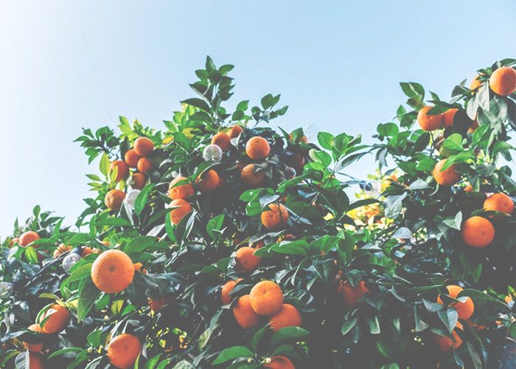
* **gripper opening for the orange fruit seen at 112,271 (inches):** 3
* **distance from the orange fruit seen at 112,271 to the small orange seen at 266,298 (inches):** 10
